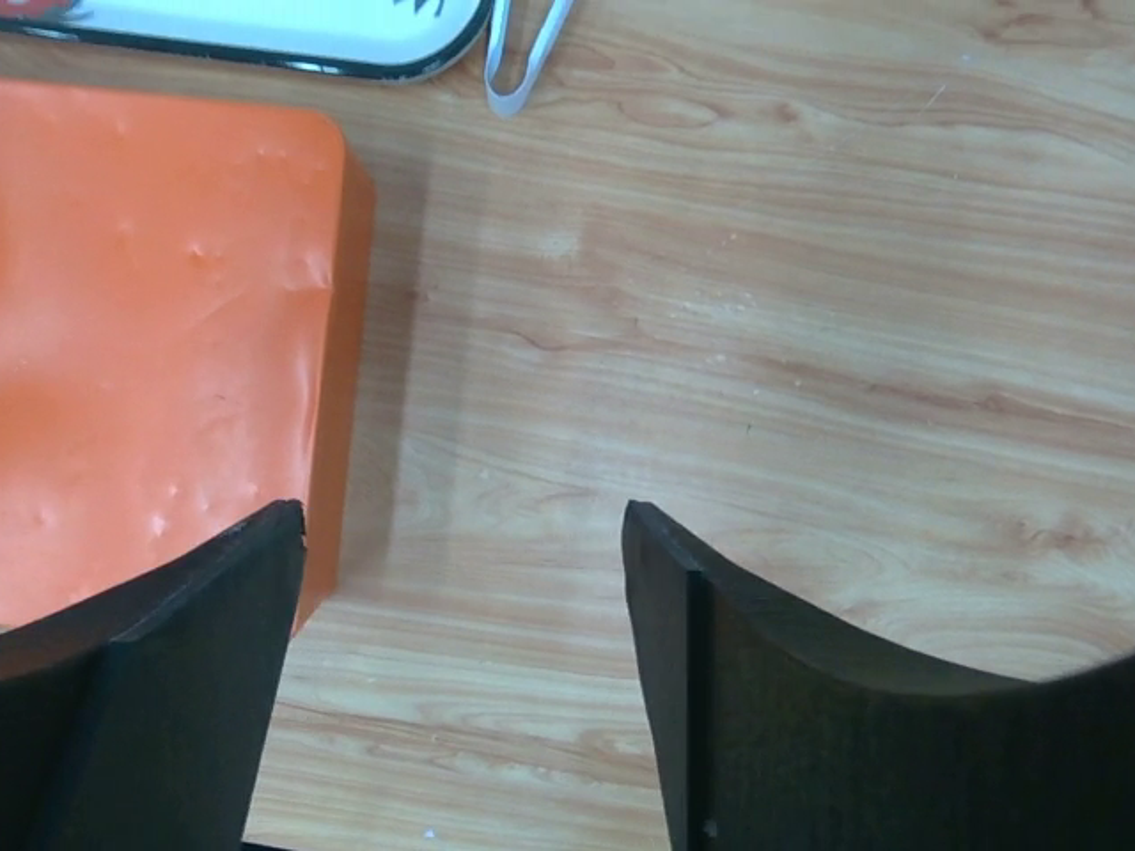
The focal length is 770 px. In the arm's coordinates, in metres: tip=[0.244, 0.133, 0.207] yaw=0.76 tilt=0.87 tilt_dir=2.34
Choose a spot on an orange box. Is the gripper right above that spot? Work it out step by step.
Orange box: at (57, 265)
Spot straight below the gripper: (483, 465)
Offset right in the image: about -0.153 m
Offset up in the image: about 0.076 m
Image right, in the arm's axes = (cos(yaw), sin(yaw)) = (cos(0.76), sin(0.76)) = (0.725, 0.689)
Image up, in the arm's axes = (-sin(yaw), cos(yaw)) = (-0.689, 0.725)
Move = offset right * image right + offset up * image up = -0.153 * (0.725, 0.689) + 0.076 * (-0.689, 0.725) = (-0.163, -0.050) m
New position = tip + move = (0.244, 0.133) + (-0.163, -0.050) = (0.081, 0.083) m
Distance to move = sqrt((-0.163)^2 + (-0.050)^2) = 0.170 m
Lined up (within 0.02 m)? 0.170 >= 0.02, so no
